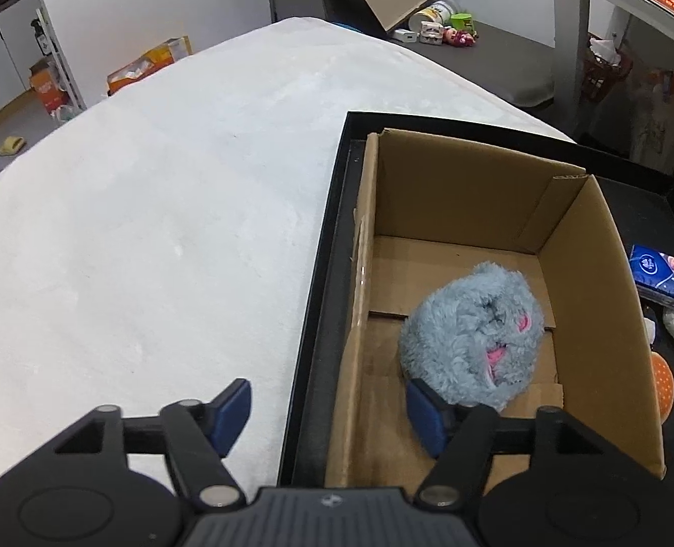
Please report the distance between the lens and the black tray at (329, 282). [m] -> 0.266 m
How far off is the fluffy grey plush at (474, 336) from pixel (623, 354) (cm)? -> 8.9 cm
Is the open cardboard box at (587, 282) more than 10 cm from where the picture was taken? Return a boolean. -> True
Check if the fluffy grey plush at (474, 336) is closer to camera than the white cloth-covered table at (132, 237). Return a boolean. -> True
